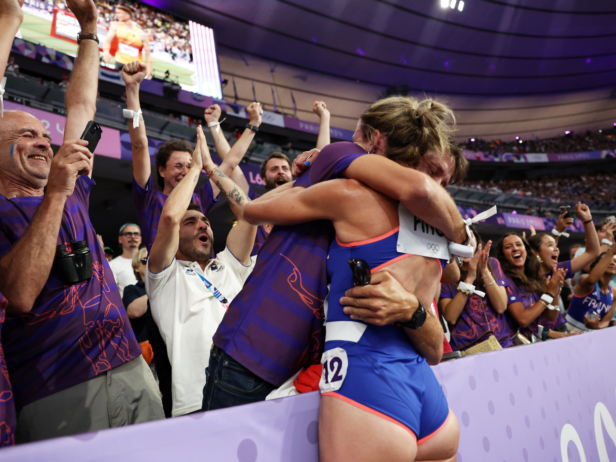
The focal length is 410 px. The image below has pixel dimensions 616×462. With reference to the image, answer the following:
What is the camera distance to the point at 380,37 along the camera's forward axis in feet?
55.3

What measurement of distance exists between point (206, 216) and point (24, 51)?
11629mm

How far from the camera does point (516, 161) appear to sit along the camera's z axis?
22719 mm

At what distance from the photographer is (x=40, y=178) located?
1.49 meters

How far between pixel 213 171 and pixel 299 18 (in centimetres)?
1573

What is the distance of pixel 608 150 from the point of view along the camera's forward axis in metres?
23.5

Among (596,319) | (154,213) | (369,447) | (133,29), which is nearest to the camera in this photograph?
(369,447)

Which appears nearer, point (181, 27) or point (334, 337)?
point (334, 337)

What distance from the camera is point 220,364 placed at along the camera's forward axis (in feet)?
4.07

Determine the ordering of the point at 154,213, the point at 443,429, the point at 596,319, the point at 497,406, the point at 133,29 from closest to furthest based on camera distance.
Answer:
the point at 443,429
the point at 497,406
the point at 154,213
the point at 596,319
the point at 133,29

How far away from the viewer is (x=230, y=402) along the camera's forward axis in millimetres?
1219

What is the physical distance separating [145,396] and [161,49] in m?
14.5

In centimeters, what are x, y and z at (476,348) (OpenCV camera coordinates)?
(108, 76, 264)

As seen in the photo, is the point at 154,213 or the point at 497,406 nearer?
the point at 497,406

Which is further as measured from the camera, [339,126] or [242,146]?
[339,126]

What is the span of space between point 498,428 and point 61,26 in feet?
46.9

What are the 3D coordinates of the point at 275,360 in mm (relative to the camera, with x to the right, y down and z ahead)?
(-98, 384, 1217)

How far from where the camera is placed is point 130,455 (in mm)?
812

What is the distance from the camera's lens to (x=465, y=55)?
18098 millimetres

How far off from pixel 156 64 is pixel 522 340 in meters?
13.8

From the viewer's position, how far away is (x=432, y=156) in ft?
4.32

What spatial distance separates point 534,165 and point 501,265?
23597 millimetres

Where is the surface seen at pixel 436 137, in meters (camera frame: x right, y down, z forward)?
(0.41, -0.30, 1.29)
